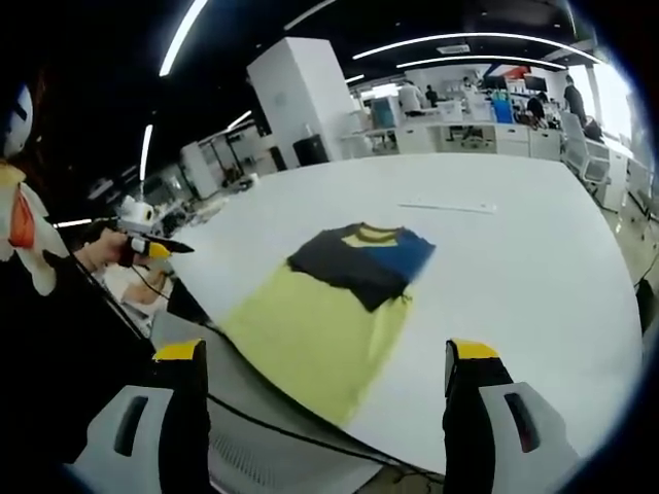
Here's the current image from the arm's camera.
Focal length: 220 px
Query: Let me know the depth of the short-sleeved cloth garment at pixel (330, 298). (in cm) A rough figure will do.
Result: 42 cm.
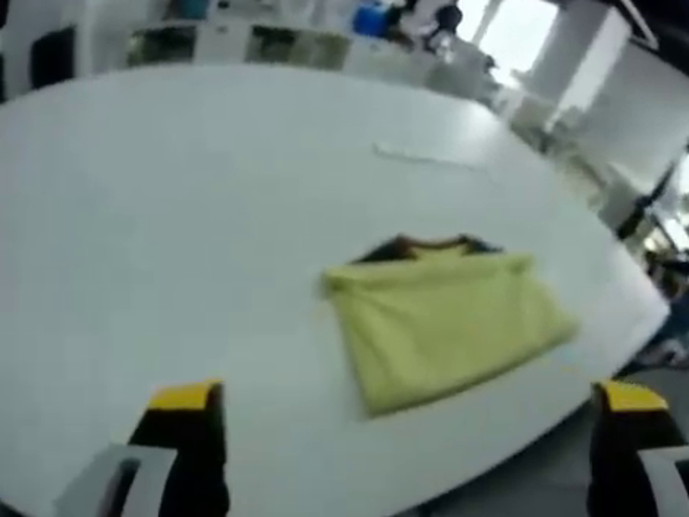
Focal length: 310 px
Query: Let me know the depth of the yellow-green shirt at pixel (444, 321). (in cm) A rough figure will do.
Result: 37 cm.
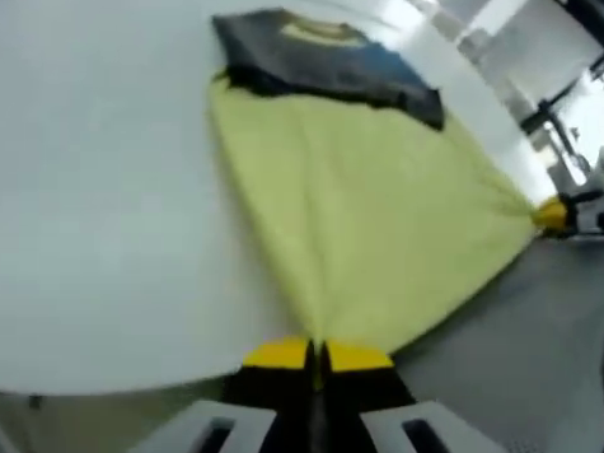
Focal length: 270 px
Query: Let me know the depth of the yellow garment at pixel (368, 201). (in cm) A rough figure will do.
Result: 20 cm.
